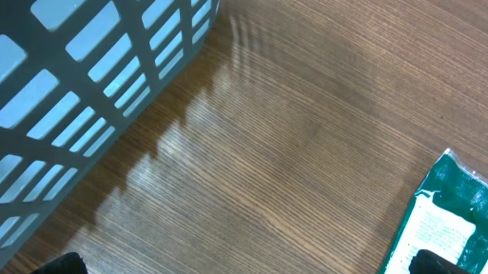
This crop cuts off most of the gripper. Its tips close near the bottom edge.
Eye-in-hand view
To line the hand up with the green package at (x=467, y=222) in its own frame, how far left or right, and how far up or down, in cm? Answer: right: 18.3 cm / down: 8.7 cm
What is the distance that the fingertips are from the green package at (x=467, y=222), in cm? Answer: approx 24.5 cm
